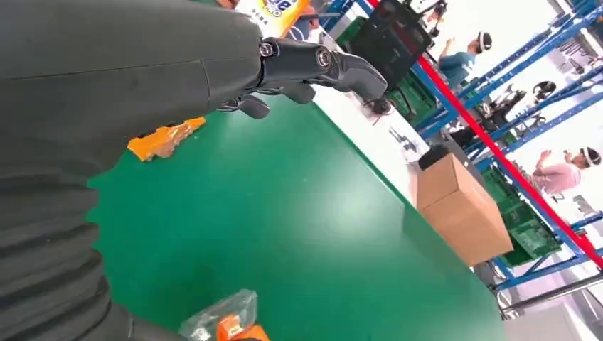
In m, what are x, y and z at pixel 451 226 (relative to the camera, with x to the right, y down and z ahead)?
(0.348, 0.129, 0.726)

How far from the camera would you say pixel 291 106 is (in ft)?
2.02

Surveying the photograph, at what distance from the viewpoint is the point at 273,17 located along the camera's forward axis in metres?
0.45

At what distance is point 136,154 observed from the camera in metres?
0.32

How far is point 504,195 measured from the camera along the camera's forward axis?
2275mm

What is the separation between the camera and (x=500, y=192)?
7.477ft

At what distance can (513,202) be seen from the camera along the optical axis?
2262 millimetres

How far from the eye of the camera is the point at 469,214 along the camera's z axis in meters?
0.70

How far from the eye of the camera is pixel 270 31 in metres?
0.47

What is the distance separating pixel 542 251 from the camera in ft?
7.47
